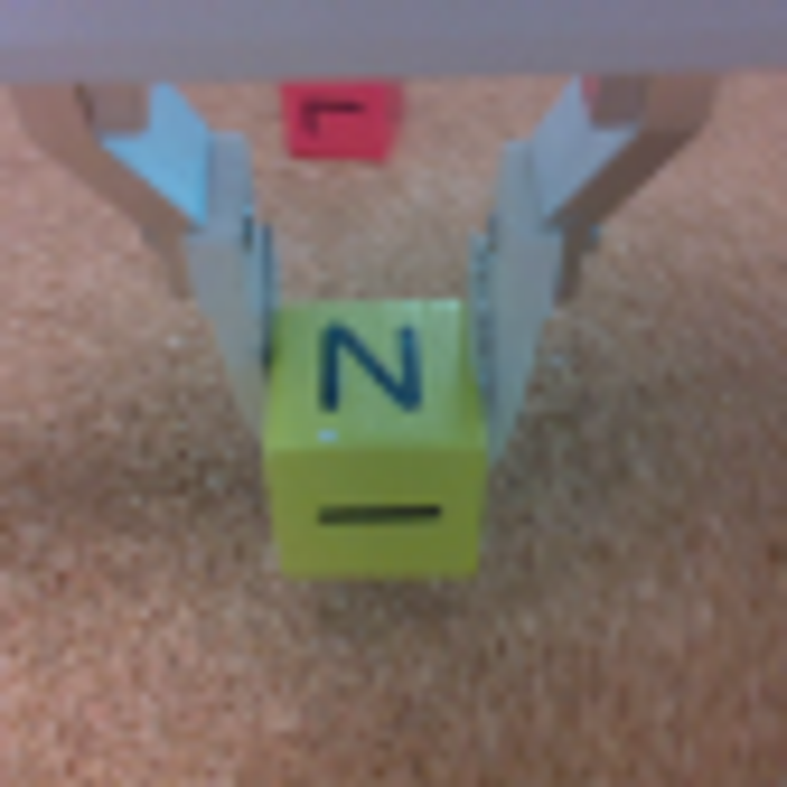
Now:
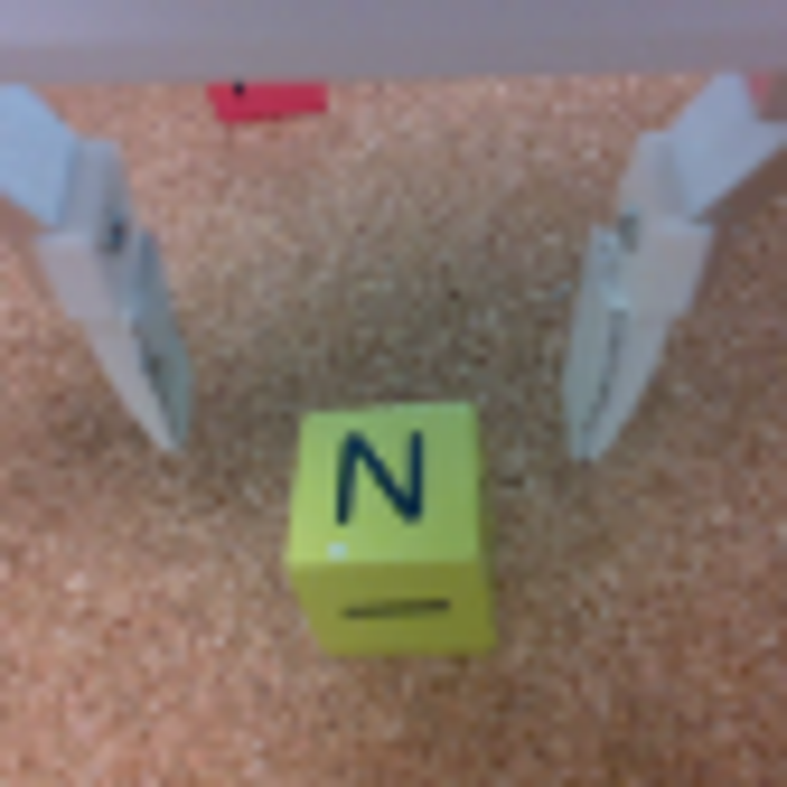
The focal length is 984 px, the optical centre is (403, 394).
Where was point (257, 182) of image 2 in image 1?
[307, 211]
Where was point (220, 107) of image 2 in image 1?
[294, 141]
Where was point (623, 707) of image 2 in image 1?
[506, 755]
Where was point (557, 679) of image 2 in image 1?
[451, 715]
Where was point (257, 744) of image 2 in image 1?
[155, 713]
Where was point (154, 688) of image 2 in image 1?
[77, 641]
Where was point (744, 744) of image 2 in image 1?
out of view
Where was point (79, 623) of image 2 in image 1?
[28, 568]
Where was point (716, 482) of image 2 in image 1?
[656, 566]
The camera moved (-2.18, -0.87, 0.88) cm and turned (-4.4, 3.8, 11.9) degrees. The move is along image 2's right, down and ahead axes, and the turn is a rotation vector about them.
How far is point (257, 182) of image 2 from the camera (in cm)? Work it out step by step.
Same point in image 1: (307, 211)
Lens distortion: small
Without the rotation = (307, 211) rotated by (4.4, -3.8, -11.9) degrees = (194, 161)
Disparity in x = 194 - 257 = -63 px
Pixels from centre = 194 - 403 = -209 px
Depth = (focal length * move right - pixels from centre * move ahead) / disparity = (984 * (-2.18) - (-209) * 0.88) / (-63) = (-2145.12 - (-183.92)) / (-63) = -1961.2 / (-63) = 31.1 cm
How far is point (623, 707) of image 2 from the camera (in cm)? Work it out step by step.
Same point in image 1: (506, 755)
Lens distortion: small
Without the rotation = (506, 755) rotated by (4.4, -3.8, -11.9) degrees = (501, 649)
Disparity in x = 501 - 623 = -122 px
Pixels from centre = 501 - 403 = 98 px
Depth = (focal length * move right - pixels from centre * move ahead) / disparity = (984 * (-2.18) - 98 * 0.88) / (-122) = (-2145.12 - 86.24) / (-122) = -2231.36 / (-122) = 18.3 cm
